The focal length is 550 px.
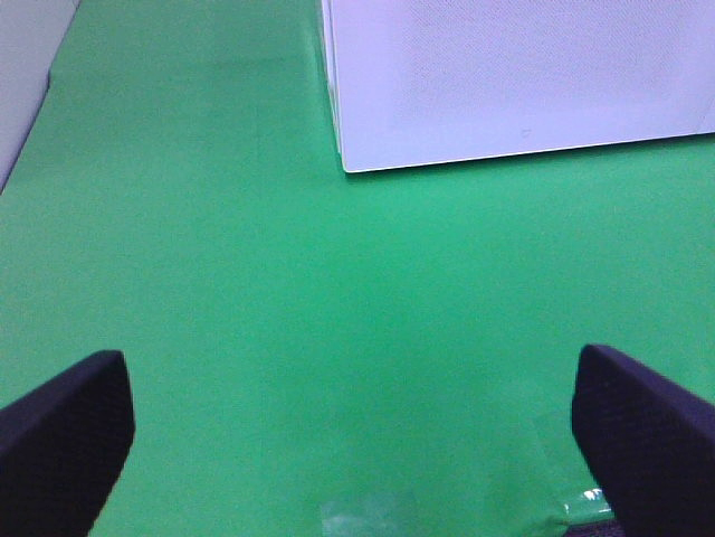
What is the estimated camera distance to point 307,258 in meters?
0.493

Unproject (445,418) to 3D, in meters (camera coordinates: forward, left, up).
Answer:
(0.384, -0.062, -0.121)

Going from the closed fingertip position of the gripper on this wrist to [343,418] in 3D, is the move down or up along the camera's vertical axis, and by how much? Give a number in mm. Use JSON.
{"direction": "down", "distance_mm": 91}

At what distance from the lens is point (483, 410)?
38.7 centimetres

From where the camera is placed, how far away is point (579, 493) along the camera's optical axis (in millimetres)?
346

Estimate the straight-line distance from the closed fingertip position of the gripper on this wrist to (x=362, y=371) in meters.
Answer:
0.299

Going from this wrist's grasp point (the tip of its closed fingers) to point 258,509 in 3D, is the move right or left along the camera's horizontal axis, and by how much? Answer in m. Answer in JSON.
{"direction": "left", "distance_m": 0.061}

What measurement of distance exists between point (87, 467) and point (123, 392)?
0.058 ft

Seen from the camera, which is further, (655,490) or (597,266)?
(597,266)

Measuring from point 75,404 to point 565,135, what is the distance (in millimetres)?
535

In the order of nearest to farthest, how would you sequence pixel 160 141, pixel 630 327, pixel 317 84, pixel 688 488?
1. pixel 688 488
2. pixel 630 327
3. pixel 160 141
4. pixel 317 84

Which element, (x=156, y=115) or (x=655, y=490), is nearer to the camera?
(x=655, y=490)

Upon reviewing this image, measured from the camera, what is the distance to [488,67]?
47.9 centimetres

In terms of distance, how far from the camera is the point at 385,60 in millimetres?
460

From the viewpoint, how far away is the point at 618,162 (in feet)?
1.820

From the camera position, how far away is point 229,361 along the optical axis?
425mm

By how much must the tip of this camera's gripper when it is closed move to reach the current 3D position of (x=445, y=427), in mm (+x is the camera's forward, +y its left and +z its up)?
(259, -62, -94)

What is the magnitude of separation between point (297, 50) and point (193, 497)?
1.888ft

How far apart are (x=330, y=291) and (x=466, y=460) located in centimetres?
17.2

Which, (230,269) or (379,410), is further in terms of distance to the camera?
(230,269)

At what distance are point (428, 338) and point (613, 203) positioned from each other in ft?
0.763

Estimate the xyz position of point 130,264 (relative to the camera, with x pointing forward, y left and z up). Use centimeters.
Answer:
(50.0, 20.3, -1.8)

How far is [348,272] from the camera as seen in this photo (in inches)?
18.87

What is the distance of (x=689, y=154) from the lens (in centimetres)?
55.6

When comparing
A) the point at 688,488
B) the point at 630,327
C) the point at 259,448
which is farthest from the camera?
the point at 630,327

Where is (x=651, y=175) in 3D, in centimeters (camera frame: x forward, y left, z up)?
(53.9, -28.7, 6.7)

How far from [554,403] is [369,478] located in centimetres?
13.9
